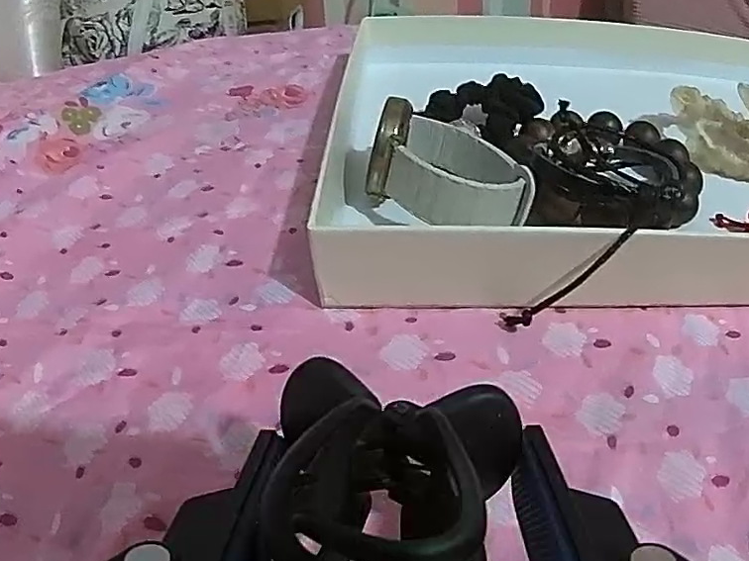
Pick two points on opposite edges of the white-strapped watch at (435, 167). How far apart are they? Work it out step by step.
Actual size ≈ 6.5 cm
Opposite edges: (371, 145), (532, 202)
Size in the image = √((532 − 371)² + (202 − 145)²) = 171 px
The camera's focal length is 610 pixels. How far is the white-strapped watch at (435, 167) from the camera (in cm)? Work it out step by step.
Depth = focal length × actual size / size in the image = 610 × 6.5 / 171 = 23.2 cm
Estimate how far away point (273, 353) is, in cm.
19.4
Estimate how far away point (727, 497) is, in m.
0.14
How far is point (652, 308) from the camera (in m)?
0.20
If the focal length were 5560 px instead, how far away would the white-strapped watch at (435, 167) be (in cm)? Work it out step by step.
Depth = focal length × actual size / size in the image = 5560 × 6.5 / 171 = 211.3 cm
